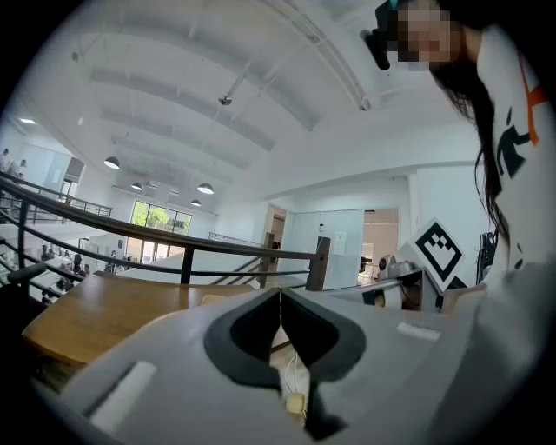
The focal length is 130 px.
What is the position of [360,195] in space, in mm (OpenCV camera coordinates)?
(2165, -783, 3180)

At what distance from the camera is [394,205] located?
2596 millimetres

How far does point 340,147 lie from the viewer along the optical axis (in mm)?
1907

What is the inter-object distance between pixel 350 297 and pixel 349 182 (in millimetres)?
2216

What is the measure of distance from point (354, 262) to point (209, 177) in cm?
583.4

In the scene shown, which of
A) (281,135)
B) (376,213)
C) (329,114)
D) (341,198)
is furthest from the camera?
(376,213)

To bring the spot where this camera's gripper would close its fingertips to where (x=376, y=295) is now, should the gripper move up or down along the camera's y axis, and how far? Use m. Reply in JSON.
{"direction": "down", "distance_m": 0.023}

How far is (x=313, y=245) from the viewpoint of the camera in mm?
4049

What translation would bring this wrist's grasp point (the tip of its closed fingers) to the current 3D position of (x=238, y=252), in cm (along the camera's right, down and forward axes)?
(-33.6, 16.8, 87.2)

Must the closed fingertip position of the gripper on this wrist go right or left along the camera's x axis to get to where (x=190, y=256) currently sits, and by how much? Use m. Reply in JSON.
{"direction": "left", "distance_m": 0.599}

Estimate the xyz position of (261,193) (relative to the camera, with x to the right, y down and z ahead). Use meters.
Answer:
(-0.497, -0.818, 3.417)

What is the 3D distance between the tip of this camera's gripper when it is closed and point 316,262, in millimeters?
1762

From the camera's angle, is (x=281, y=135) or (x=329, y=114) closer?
(x=329, y=114)

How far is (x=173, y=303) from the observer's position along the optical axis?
1.419ft

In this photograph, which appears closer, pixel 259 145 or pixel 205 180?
pixel 259 145

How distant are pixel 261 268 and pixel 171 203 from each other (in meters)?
4.946

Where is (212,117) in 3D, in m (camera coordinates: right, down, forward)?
(-1.604, -2.507, 2.382)

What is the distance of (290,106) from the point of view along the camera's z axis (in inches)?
80.72

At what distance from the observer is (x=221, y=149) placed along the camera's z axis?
3.550 meters

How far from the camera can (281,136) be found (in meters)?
3.078

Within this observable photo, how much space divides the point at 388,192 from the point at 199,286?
396.2cm

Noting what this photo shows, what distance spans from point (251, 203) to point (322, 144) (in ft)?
8.981

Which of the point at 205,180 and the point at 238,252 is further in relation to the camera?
the point at 205,180

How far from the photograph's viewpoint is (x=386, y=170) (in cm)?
137.9

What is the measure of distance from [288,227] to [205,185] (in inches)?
122.16

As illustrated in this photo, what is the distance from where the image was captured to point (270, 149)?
11.522 ft

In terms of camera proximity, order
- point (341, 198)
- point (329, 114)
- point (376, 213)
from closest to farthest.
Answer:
point (329, 114), point (341, 198), point (376, 213)
